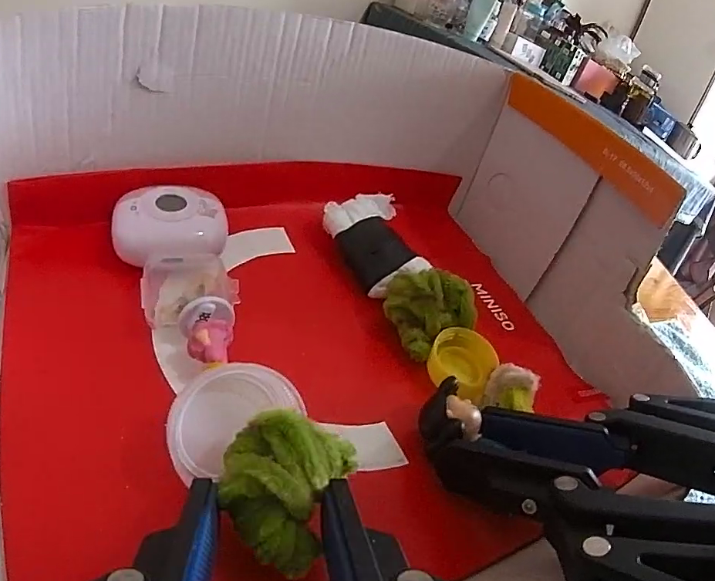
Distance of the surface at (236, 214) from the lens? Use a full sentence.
From where the picture was taken, the surface at (236, 214) is about 238 mm away.
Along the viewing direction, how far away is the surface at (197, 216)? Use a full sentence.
Seen from the camera, the surface at (197, 216) lies at a depth of 191 mm.
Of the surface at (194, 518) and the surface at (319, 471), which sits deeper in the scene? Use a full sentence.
Between the surface at (319, 471) and the surface at (194, 518), the one that lies farther from the camera is the surface at (319, 471).
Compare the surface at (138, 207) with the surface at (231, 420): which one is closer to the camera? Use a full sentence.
Looking at the surface at (138, 207) and the surface at (231, 420), the camera sits closer to the surface at (231, 420).
